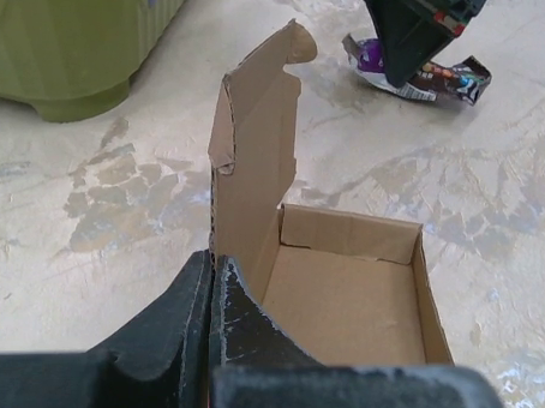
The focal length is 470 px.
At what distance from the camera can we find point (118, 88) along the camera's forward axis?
32.7 centimetres

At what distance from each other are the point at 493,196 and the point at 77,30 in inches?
11.68

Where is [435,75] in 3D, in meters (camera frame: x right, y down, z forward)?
(0.129, -0.103, 0.377)

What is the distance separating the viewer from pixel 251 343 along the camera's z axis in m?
0.081

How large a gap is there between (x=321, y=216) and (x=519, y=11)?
40.4cm

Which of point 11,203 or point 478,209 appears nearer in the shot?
point 11,203

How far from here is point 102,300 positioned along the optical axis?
25.0cm

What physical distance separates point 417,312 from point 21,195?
244 mm

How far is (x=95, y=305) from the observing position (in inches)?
9.76

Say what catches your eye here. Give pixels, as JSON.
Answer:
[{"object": "lid", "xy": [258, 137]}]

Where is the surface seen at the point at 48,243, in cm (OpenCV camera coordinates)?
(-13.1, 2.3, 26.6)

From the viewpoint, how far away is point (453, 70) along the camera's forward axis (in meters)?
0.381

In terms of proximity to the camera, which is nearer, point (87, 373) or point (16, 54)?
point (87, 373)

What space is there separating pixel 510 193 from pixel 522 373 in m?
0.133

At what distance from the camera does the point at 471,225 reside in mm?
319

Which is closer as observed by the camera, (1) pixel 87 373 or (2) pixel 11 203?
(1) pixel 87 373

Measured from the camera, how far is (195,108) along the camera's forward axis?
0.353m

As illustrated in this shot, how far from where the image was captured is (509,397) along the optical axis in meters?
0.251
